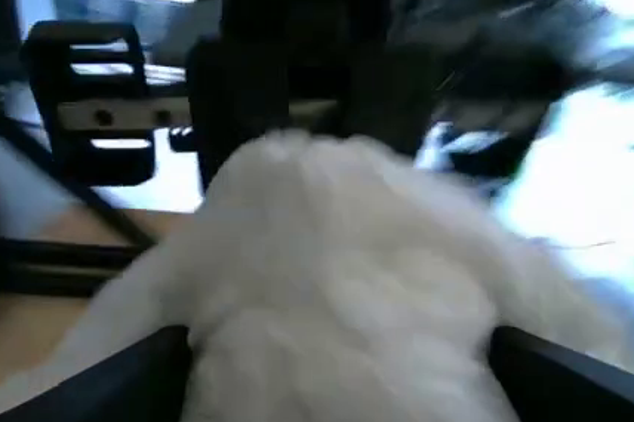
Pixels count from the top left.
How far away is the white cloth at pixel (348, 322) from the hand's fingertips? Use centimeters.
About 2.3 centimeters.
